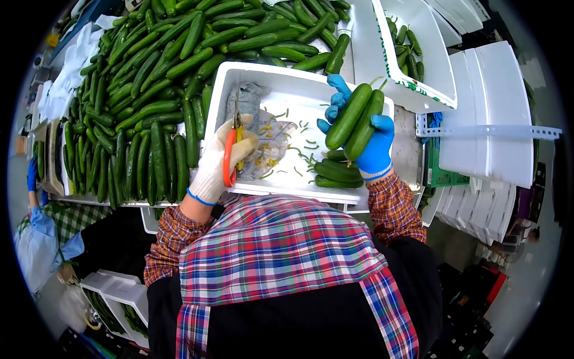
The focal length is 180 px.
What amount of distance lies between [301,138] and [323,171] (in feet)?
0.342

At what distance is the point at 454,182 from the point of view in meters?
0.532

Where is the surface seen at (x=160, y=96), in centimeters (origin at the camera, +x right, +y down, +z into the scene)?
(-32.2, -21.4, 35.0)

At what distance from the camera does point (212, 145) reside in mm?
287

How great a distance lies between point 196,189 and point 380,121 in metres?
0.312

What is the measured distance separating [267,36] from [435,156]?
26.41 inches

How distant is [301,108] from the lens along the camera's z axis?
1.486 feet

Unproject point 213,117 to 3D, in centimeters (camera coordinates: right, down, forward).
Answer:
(-14.4, -12.3, 32.4)

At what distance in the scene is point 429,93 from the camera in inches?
12.60

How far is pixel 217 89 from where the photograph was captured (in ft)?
1.043

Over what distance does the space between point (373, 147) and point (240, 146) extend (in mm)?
224

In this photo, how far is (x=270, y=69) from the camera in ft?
1.101

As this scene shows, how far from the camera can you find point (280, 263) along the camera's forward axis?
198mm

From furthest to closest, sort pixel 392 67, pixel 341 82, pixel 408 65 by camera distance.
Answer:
pixel 408 65
pixel 392 67
pixel 341 82

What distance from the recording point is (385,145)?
0.938 ft

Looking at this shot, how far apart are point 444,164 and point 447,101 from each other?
284mm

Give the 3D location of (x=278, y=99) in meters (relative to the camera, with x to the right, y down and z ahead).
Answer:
(-0.021, -0.211, 0.441)

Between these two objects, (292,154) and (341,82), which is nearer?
(341,82)

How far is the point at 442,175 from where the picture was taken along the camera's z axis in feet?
1.756

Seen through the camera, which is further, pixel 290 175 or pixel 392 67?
pixel 290 175

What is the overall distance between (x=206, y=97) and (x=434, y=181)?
0.780 metres

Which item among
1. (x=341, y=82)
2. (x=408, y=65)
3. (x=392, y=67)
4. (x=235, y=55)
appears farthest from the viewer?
(x=408, y=65)
